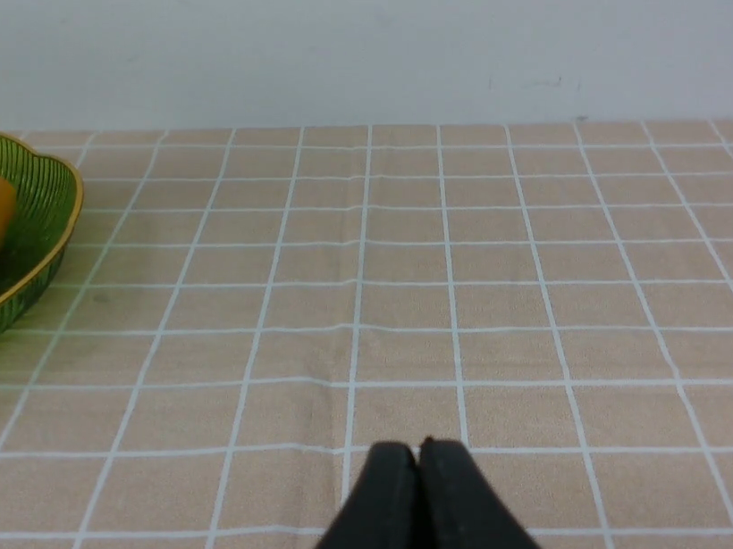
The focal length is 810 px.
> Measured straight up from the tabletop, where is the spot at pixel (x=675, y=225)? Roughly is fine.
About 0 cm
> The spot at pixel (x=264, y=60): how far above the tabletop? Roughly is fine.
About 5 cm
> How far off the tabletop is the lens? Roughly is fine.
About 25 cm
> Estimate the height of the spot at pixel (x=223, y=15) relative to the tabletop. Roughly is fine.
About 8 cm
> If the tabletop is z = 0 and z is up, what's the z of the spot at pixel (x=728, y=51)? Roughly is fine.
About 5 cm
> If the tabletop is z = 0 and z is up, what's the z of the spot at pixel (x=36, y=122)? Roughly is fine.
About 0 cm
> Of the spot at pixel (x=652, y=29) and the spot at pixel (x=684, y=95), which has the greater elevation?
The spot at pixel (x=652, y=29)
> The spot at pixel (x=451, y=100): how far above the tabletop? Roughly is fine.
About 2 cm
